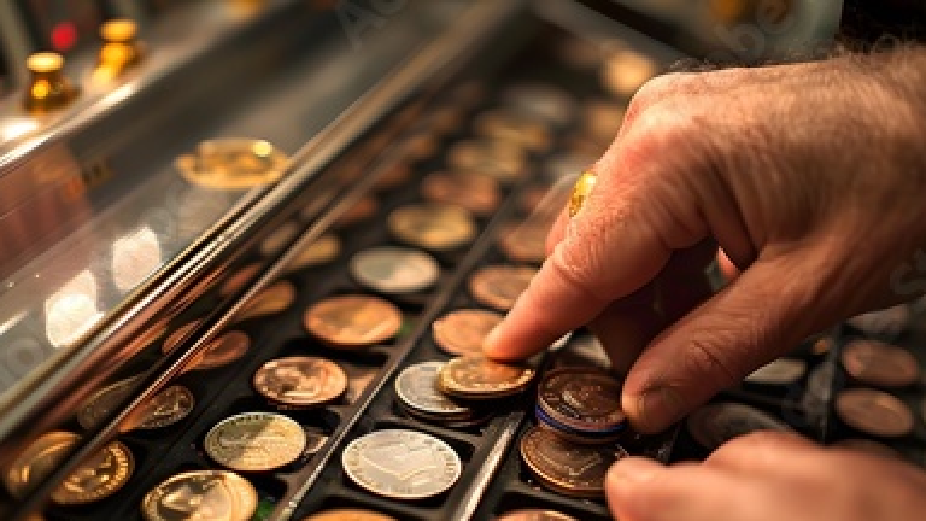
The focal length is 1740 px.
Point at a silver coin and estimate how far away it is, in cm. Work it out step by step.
Position in the image: (401, 464)
Opposite edges: (341, 459), (461, 469)
Size in pixels = √((461 − 341)² + (469 − 459)²) = 120 px
True size ≈ 2.4 cm
Depth = focal length × true size ÷ size in pixels = 1740 × 2.4 ÷ 120 = 34.8 cm
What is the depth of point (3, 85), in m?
0.398
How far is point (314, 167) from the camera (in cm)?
40.9
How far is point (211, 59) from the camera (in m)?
0.438
